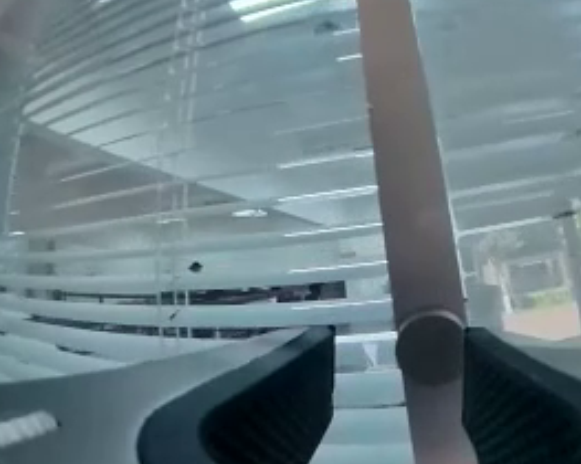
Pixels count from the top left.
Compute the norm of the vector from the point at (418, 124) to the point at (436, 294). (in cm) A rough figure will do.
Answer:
7
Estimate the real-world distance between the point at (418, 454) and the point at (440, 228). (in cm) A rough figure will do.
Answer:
10
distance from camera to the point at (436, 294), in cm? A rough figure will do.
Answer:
13
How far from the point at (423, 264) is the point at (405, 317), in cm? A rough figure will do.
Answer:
2
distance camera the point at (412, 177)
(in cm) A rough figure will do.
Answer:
13
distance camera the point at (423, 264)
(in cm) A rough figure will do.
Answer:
13
